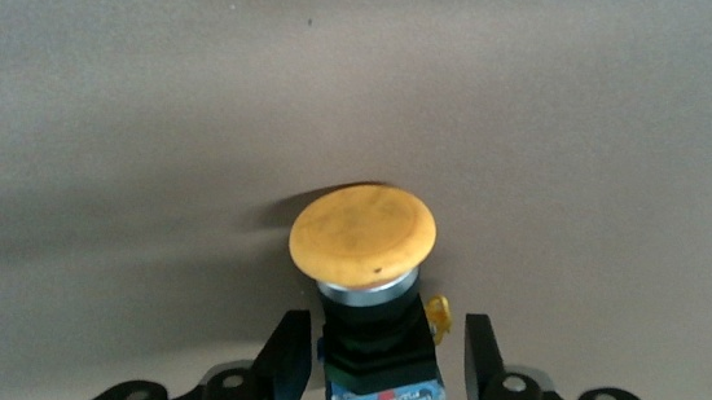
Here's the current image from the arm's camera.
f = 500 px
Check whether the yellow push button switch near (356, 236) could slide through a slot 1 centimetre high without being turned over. no
